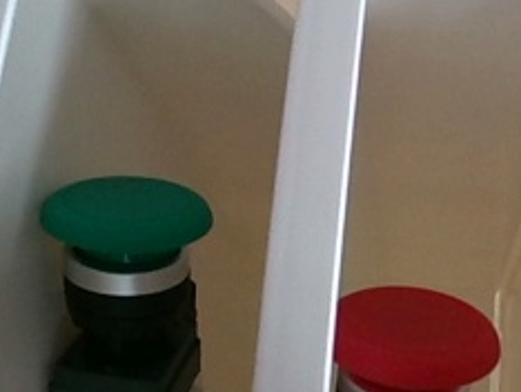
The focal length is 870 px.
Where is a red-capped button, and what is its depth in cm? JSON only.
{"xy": [408, 341], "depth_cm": 17.5}
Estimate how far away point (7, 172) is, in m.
0.17
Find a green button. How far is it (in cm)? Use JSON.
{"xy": [128, 223], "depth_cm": 19.1}
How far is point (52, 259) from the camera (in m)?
0.20
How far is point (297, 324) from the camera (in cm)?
14.1
